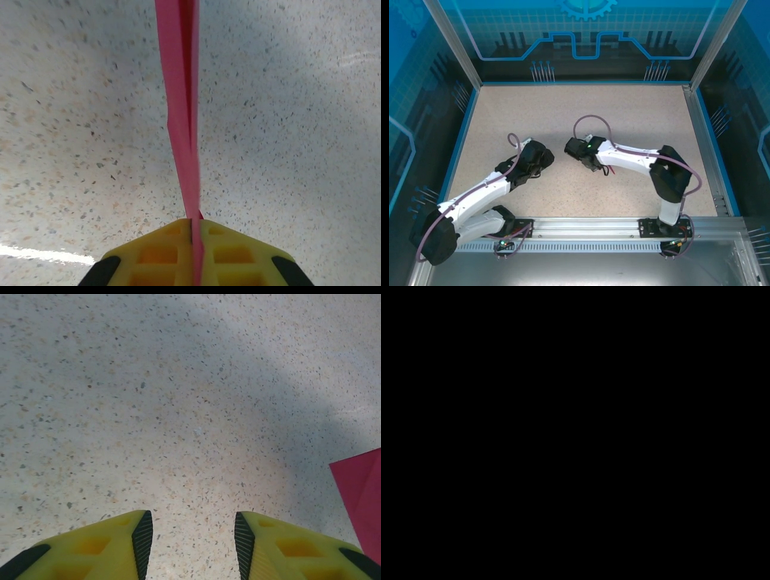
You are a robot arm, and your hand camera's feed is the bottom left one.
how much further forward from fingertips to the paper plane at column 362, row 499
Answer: approximately 114 millimetres
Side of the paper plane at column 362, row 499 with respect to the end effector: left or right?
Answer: right
